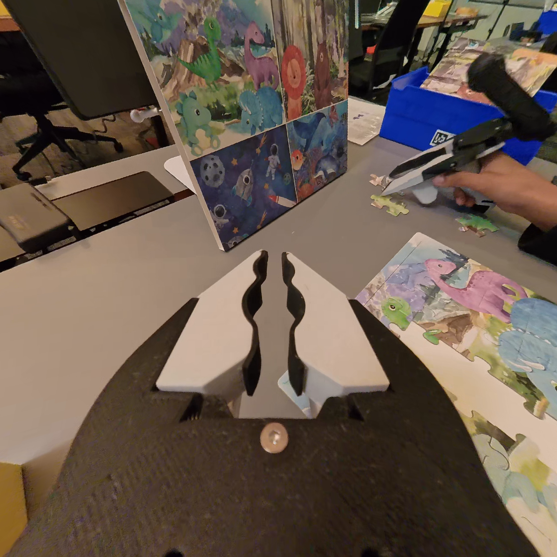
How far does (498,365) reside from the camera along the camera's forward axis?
229 millimetres

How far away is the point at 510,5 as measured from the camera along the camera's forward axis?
153.98 inches

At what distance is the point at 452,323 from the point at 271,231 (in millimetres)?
243

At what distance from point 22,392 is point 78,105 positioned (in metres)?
0.238

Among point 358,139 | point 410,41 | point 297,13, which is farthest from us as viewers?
point 410,41

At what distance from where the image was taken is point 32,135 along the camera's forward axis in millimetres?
1550

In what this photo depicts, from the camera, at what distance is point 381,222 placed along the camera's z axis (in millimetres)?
358

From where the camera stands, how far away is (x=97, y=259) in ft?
0.930

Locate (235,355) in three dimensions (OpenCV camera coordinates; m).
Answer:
(-0.013, 0.024, 0.072)

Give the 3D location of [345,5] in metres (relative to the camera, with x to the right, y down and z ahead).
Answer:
(0.087, -0.357, 0.305)

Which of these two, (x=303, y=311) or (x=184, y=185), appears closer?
(x=303, y=311)

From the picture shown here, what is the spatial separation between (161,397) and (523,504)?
0.266 metres

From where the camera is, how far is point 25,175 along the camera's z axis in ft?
5.081

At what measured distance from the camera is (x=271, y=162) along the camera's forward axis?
0.308 m

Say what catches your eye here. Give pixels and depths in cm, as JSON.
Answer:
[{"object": "reference picture board", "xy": [256, 120], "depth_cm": 27.1}, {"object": "blue bin", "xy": [437, 120], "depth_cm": 46.8}, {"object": "partly built dinosaur jigsaw", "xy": [452, 316], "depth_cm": 26.1}, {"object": "printed sheet", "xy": [361, 120], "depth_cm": 60.5}]

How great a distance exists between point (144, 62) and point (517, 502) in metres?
0.436

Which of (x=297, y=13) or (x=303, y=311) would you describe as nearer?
(x=303, y=311)

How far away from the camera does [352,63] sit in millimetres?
1925
